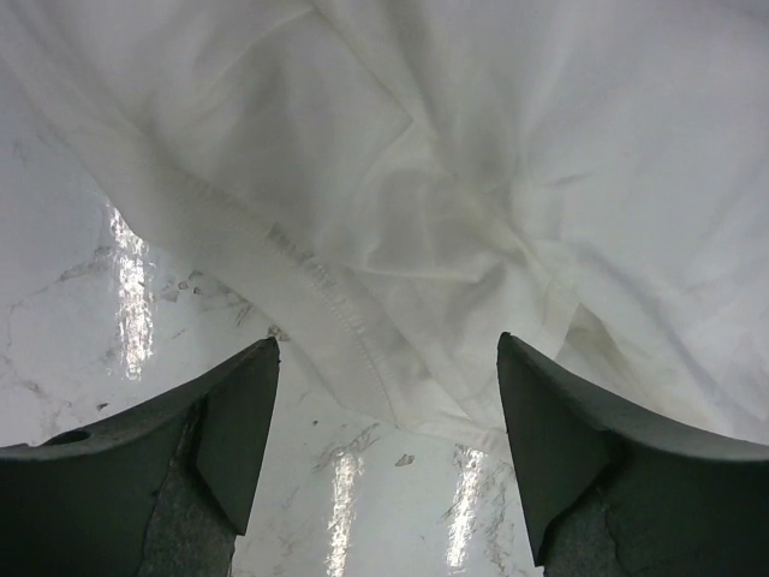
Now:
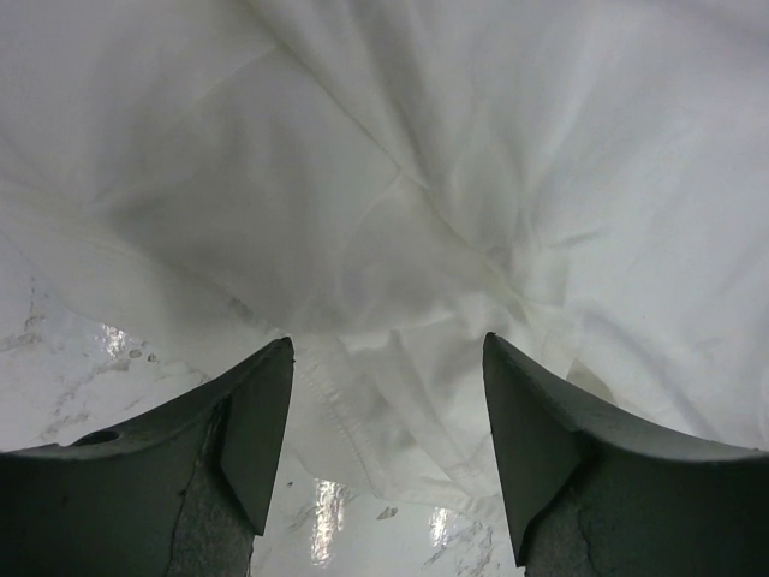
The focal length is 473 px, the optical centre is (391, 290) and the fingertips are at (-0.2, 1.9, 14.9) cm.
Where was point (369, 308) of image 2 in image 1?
[386, 248]
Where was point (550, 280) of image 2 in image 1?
[547, 217]
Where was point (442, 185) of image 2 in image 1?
[447, 132]
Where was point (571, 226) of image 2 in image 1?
[563, 168]
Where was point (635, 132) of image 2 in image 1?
[615, 85]
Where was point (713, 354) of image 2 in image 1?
[704, 296]
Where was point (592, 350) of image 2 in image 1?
[589, 286]
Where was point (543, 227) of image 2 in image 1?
[538, 168]
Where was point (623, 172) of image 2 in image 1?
[606, 120]
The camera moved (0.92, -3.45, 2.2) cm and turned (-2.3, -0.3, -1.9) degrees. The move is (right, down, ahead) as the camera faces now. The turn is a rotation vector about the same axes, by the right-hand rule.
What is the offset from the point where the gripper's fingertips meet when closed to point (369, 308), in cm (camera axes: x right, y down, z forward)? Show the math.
Same point in image 1: (386, 248)
Lens distortion: small
Without the rotation = (386, 248) rotated by (2.3, 0.3, 1.9) degrees = (390, 229)
Parallax in y = 229 - 308 = -79 px
Pixels from centre = 229 - 290 = -61 px
Depth = (focal length * move down - pixels from centre * move ahead) / parallax = (473 * (-3.45) - (-61) * 2.2) / (-79) = (-1631.85 - (-134.2)) / (-79) = -1497.65 / (-79) = 19.0 cm
Right of the camera = (x - centre x) * depth / focal length = (369 - 391) * 19.0 / 473 = -0.9 cm
Down from the camera = (y - centre y) * depth / focal length = (308 - 290) * 19.0 / 473 = 0.7 cm
From the fingertips = (right, down, depth) - fingertips = (-0.9, 0.7, 19.0) - (-0.2, 1.9, 14.9) = (-0.7, -1.2, 4.1) cm
Between the fingers? no
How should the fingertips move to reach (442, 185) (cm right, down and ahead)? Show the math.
Same point in image 1: (447, 132)
Lens distortion: small
Without the rotation = (447, 132) rotated by (2.3, 0.3, 1.9) degrees = (456, 113)
Parallax in y = 113 - 185 = -72 px
Pixels from centre = 113 - 290 = -177 px
Depth = (focal length * move down - pixels from centre * move ahead) / parallax = (473 * (-3.45) - (-177) * 2.2) / (-72) = (-1631.85 - (-389.4)) / (-72) = -1242.45 / (-72) = 17.3 cm
Right of the camera = (x - centre x) * depth / focal length = (442 - 391) * 17.3 / 473 = 1.9 cm
Down from the camera = (y - centre y) * depth / focal length = (185 - 290) * 17.3 / 473 = -3.8 cm
From the fingertips = (right, down, depth) - fingertips = (1.9, -3.8, 17.3) - (-0.2, 1.9, 14.9) = (2.1, -5.7, 2.4) cm
Between the fingers? no
